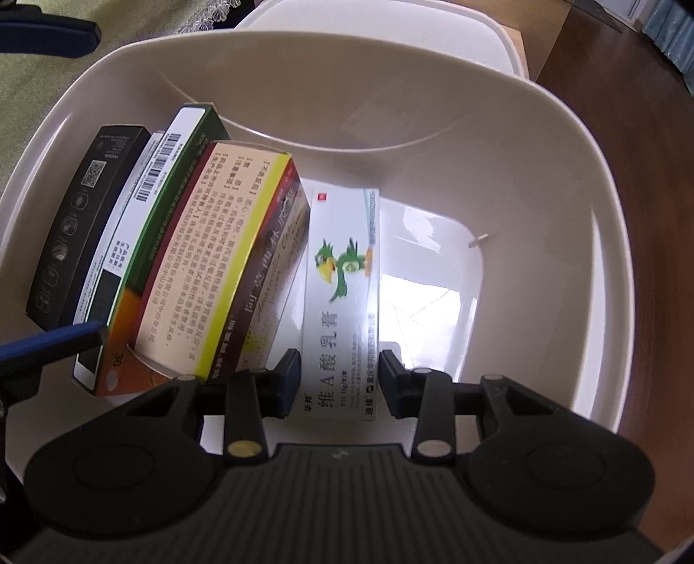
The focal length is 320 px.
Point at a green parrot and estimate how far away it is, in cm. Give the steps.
Pixel: (350, 261)
Opposite edges: (319, 273), (370, 254)
Size in the image = √((370 - 319)² + (273 - 254)²) = 54 px
Physical size ≈ 2.6 cm
Distance from the camera = focal length × physical size / size in the image = 320 × 2.6 / 54 = 15.4 cm
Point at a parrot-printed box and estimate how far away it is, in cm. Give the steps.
Pixel: (341, 310)
Opposite edges: (305, 301), (377, 305)
Size in the image = √((377 - 305)² + (305 - 301)²) = 72 px
Physical size ≈ 3.3 cm
Distance from the camera = focal length × physical size / size in the image = 320 × 3.3 / 72 = 14.7 cm
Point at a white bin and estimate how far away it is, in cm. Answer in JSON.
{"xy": [468, 151], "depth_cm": 14.6}
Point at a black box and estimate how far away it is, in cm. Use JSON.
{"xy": [104, 169], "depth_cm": 13.5}
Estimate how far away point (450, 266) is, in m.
0.194
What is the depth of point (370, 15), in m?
0.269
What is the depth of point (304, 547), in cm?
3.3
